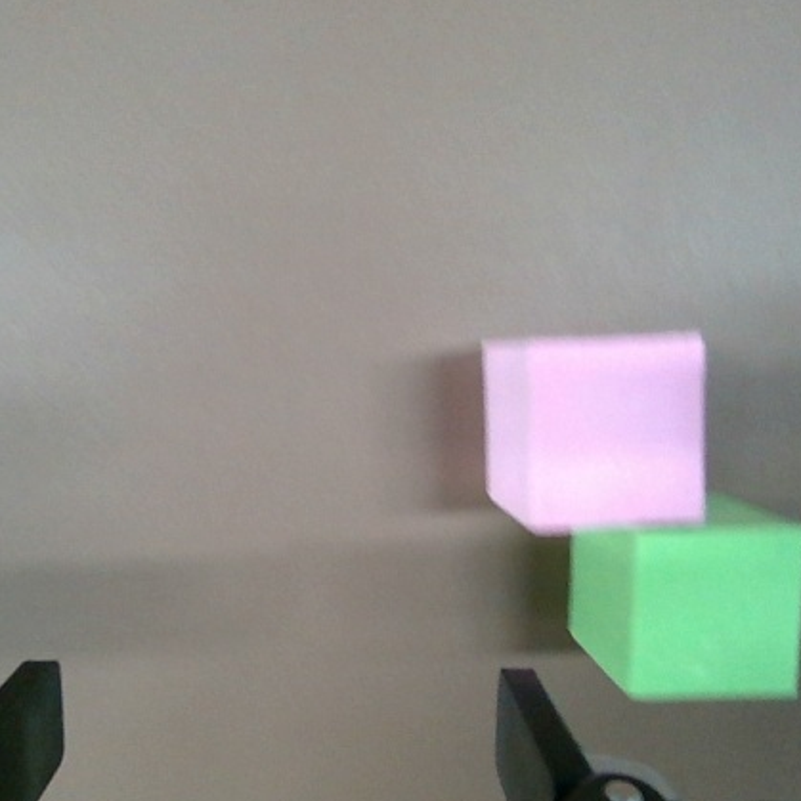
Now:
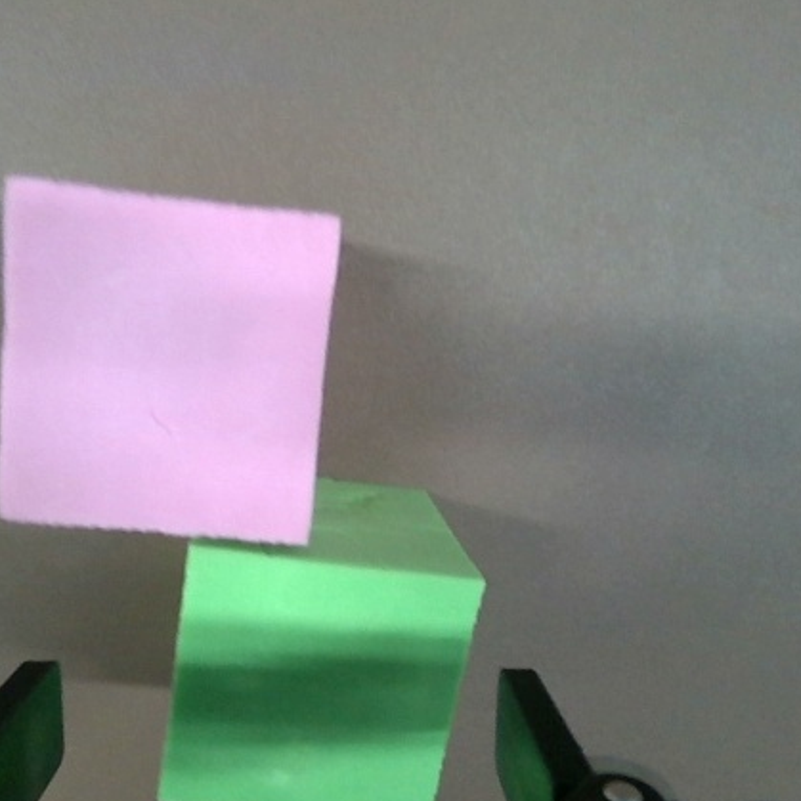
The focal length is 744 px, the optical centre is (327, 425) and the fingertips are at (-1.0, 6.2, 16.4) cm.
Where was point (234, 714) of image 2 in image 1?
[671, 632]
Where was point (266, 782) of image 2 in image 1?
[693, 675]
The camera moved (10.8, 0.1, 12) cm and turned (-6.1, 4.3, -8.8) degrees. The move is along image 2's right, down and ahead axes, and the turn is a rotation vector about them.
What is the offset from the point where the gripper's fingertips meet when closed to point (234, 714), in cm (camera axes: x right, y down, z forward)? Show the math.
Match in image 1: (671, 632)
Lens distortion: small
With the camera's turn undone = (671, 632) rotated by (6.1, -4.3, 8.8) degrees = (570, 587)
Parallax in x = 570 - 234 = 336 px
Pixels from centre = 570 - 327 = 243 px
Depth = (focal length · move right - pixels from centre · move ahead) / parallax = (744 · 10.8 - 243 · 12) / 336 = (8035.2 - 2916) / 336 = 5119.2 / 336 = 15.2 cm
Right of the camera = (x - centre x) · depth / focal length = (234 - 327) · 15.2 / 744 = -1.9 cm
Down from the camera = (y - centre y) · depth / focal length = (714 - 425) · 15.2 / 744 = 5.9 cm
From the fingertips = (right, down, depth) - fingertips = (-1.9, 5.9, 15.2) - (-1.0, 6.2, 16.4) = (-0.9, -0.3, -1.2) cm
Between the fingers? yes
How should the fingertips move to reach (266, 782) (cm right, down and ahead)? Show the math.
Match in image 1: (693, 675)
Lens distortion: small
With the camera's turn undone = (693, 675) rotated by (6.1, -4.3, 8.8) degrees = (582, 629)
Parallax in x = 582 - 266 = 316 px
Pixels from centre = 582 - 327 = 255 px
Depth = (focal length · move right - pixels from centre · move ahead) / parallax = (744 · 10.8 - 255 · 12) / 316 = (8035.2 - 3060) / 316 = 4975.2 / 316 = 15.7 cm
Right of the camera = (x - centre x) · depth / focal length = (266 - 327) · 15.7 / 744 = -1.3 cm
Down from the camera = (y - centre y) · depth / focal length = (782 - 425) · 15.7 / 744 = 7.5 cm
From the fingertips = (right, down, depth) - fingertips = (-1.3, 7.5, 15.7) - (-1.0, 6.2, 16.4) = (-0.3, 1.3, -0.7) cm
Between the fingers? maybe
